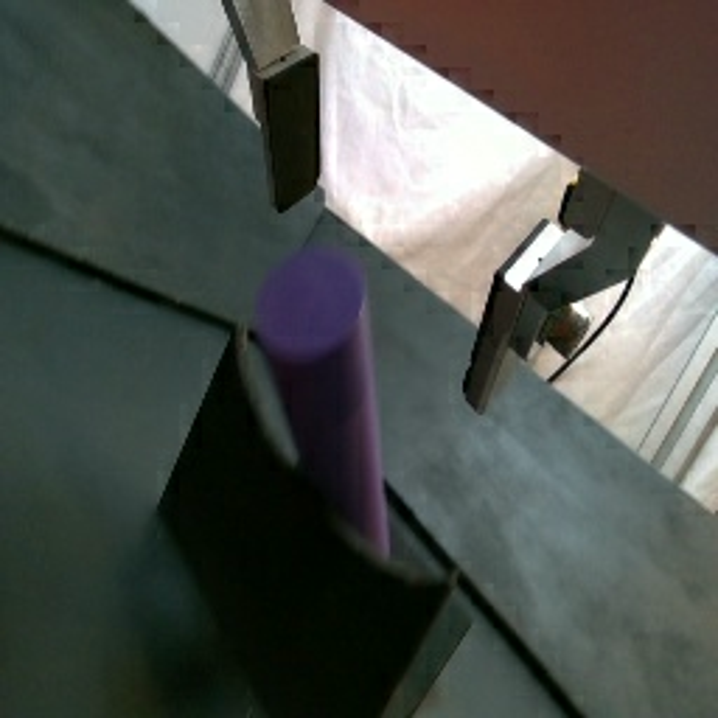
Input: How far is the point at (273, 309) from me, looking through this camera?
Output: 12.5 centimetres
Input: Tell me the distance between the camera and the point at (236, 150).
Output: 49.8 centimetres
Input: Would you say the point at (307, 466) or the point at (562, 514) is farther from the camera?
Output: the point at (562, 514)
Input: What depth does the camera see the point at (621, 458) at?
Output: 40.9 centimetres
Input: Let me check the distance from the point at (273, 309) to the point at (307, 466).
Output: 5.3 centimetres
